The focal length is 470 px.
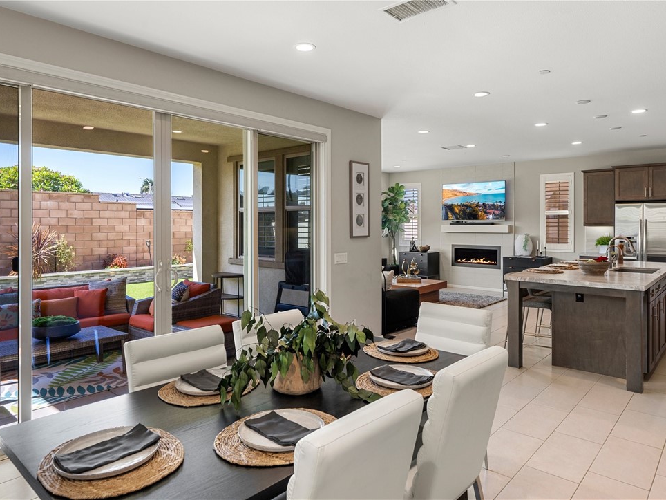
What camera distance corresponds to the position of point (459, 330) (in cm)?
265

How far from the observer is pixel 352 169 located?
505 cm

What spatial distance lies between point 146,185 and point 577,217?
7781mm

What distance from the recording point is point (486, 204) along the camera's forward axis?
971cm

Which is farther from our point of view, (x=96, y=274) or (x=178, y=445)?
(x=96, y=274)

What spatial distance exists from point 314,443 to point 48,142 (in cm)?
285

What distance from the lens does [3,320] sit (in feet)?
9.21

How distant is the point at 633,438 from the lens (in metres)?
3.06

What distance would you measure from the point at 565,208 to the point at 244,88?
22.8 ft

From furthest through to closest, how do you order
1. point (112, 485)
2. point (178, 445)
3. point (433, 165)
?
point (433, 165)
point (178, 445)
point (112, 485)

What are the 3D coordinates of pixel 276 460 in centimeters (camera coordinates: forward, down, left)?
(135, 60, 16)

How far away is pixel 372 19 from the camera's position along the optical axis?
9.46 ft

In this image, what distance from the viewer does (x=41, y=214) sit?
9.75 feet

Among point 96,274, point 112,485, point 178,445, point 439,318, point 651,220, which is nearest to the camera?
point 112,485

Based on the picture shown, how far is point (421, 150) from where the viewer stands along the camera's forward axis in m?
7.85

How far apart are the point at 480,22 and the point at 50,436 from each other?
3.07 meters

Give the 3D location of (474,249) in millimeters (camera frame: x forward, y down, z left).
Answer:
(10015, -15, -3030)

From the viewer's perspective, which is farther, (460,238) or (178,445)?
(460,238)

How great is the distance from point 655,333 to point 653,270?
1060 millimetres

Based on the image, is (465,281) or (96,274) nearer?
(96,274)

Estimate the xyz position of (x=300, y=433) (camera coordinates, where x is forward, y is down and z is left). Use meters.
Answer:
(1.48, 0.58, 0.10)

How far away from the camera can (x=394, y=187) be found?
856cm

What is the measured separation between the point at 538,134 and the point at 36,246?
6098 mm
